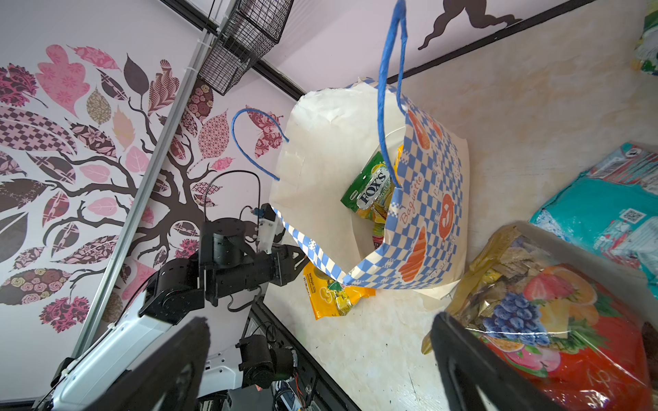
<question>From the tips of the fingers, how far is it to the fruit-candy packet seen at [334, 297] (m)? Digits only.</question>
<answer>0.436</answer>
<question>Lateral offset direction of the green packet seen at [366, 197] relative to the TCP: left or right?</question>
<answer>right</answer>
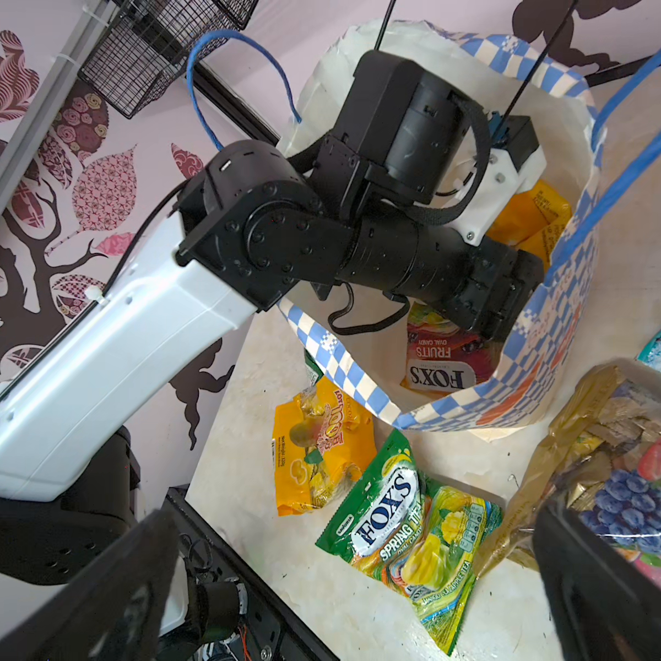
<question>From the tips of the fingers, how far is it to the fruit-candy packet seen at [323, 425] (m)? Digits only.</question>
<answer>0.395</answer>
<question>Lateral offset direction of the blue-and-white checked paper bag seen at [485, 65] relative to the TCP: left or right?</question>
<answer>right</answer>
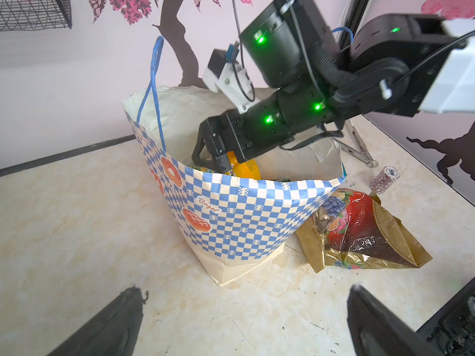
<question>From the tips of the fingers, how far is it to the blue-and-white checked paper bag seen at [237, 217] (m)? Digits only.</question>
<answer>0.174</answer>
